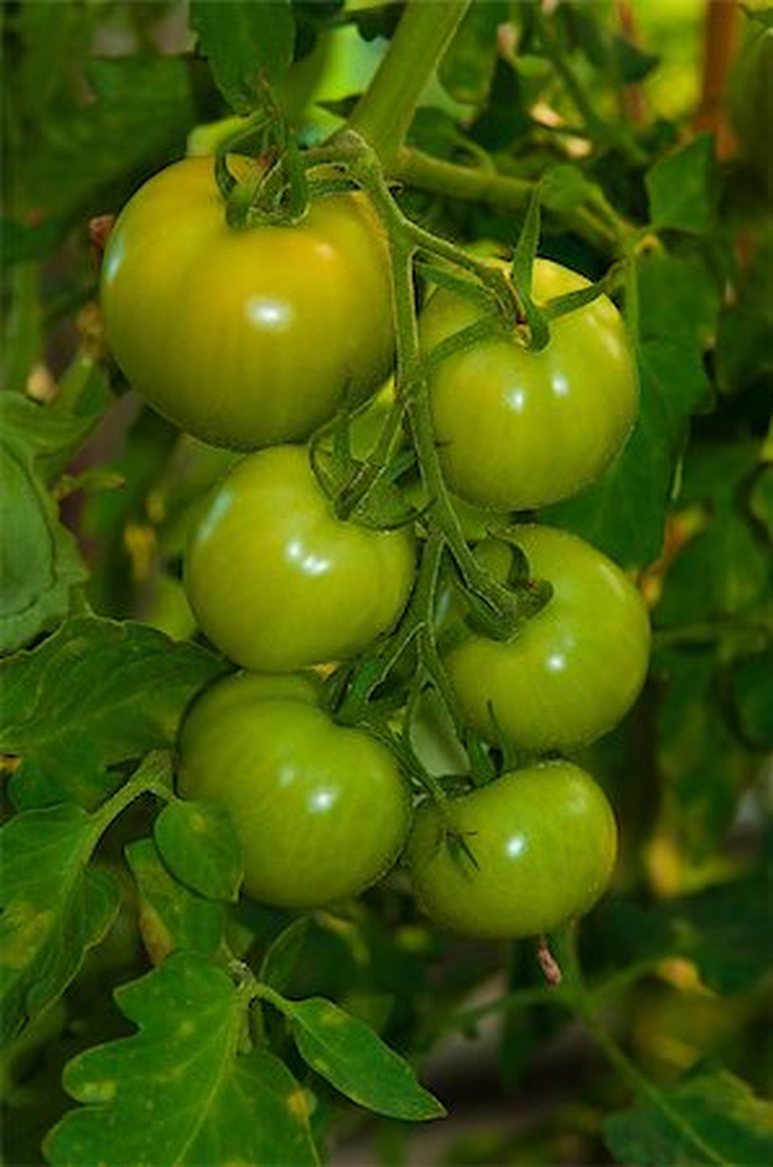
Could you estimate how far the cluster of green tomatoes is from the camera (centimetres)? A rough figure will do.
65

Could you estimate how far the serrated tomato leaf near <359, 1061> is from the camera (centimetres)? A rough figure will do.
67

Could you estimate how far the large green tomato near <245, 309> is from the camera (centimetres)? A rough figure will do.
65

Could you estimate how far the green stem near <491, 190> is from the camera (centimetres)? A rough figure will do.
81

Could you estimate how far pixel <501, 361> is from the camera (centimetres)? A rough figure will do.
65

